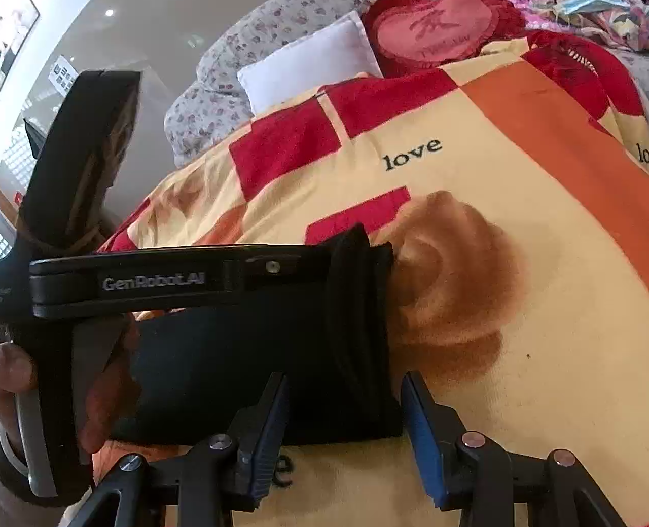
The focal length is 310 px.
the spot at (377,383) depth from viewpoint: 11.3 centimeters
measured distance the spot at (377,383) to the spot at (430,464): 4.5 centimeters
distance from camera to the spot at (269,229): 28.8 centimeters
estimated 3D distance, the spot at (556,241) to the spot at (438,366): 8.7 centimeters
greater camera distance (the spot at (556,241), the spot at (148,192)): the spot at (148,192)
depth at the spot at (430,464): 6.9 centimeters
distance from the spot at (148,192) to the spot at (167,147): 31.7 centimeters
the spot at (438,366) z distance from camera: 12.2 centimeters
